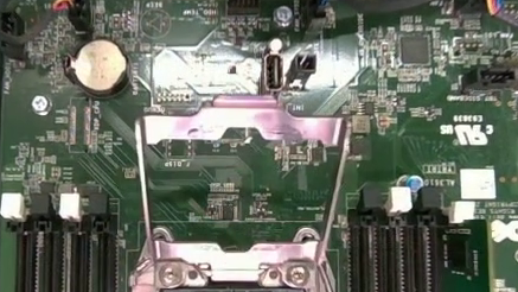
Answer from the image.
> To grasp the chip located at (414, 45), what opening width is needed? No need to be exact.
Approximately 12 millimeters
